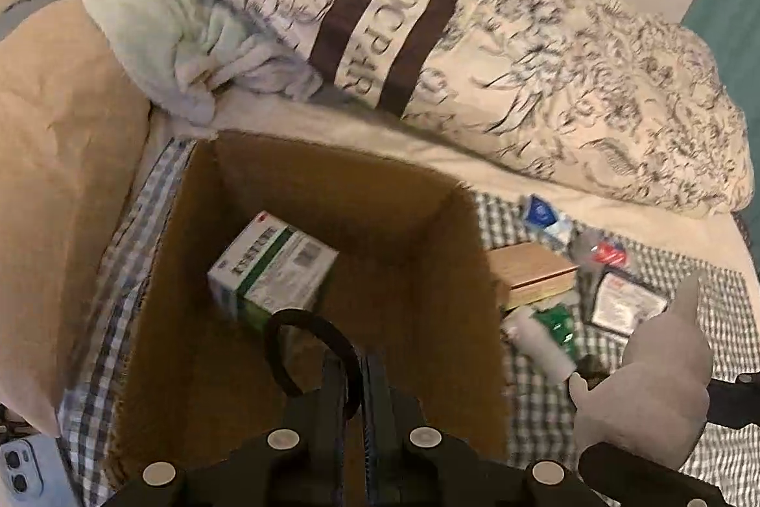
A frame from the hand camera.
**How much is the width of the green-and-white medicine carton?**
79 mm

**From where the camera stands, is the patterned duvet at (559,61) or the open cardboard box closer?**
the open cardboard box

